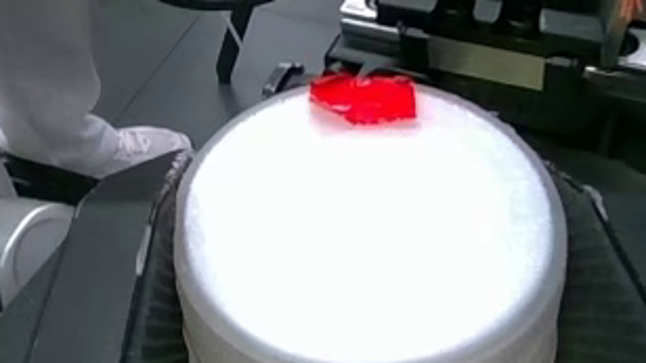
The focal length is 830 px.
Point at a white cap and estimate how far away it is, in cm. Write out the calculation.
Position in the image: (368, 223)
Edge pixels: (179, 281), (561, 275)
Size in pixels = sqrt((561 - 179)^2 + (281 - 275)^2) = 382 px
Physical size ≈ 3.5 cm
Distance from the camera = focal length * physical size / size in pixels = 830 * 3.5 / 382 = 7.6 cm
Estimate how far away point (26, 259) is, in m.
0.449
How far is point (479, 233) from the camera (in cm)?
7.6
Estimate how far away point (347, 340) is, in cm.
6.9
